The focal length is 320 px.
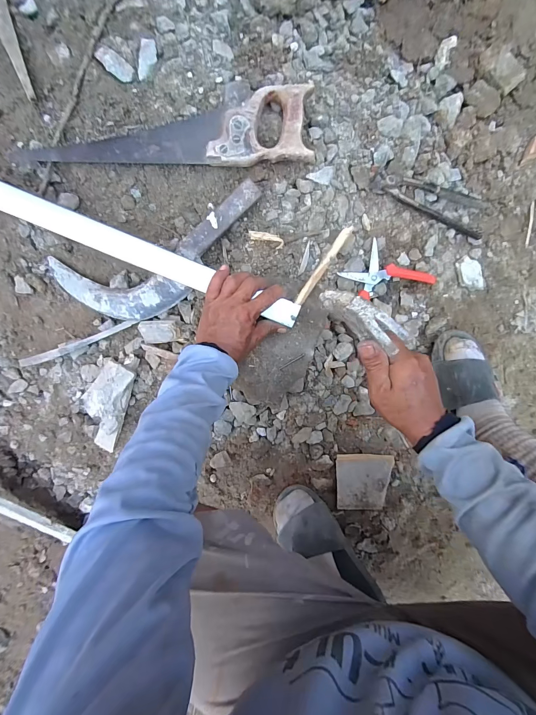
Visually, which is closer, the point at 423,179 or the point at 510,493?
the point at 510,493

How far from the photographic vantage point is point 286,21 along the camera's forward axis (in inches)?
20.42

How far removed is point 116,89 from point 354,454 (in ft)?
2.256

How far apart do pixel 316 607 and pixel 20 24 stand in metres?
0.834

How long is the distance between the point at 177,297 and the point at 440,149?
0.516m

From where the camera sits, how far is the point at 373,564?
1.953ft

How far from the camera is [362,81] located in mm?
538

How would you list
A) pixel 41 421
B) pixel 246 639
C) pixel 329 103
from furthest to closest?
pixel 41 421
pixel 329 103
pixel 246 639

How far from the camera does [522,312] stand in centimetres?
60.3

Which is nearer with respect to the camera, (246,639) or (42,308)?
(246,639)

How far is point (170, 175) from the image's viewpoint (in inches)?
18.99

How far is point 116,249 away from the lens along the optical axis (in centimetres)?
43.0

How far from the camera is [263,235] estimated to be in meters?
0.510

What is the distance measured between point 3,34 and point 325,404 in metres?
0.707

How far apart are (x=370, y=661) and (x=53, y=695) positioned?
0.231m

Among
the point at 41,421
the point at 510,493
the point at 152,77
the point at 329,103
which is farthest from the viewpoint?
the point at 41,421

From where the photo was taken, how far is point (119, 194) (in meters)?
0.479

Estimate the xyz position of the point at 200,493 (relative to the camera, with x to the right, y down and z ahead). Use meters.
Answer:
(-0.129, 0.262, 0.609)

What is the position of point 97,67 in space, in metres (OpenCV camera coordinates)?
(-0.238, -0.405, 0.442)

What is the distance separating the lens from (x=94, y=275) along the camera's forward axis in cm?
52.7

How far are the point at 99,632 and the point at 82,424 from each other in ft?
1.580

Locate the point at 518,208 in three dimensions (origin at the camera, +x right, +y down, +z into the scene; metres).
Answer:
(0.451, -0.268, 0.570)

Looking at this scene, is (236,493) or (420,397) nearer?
(420,397)
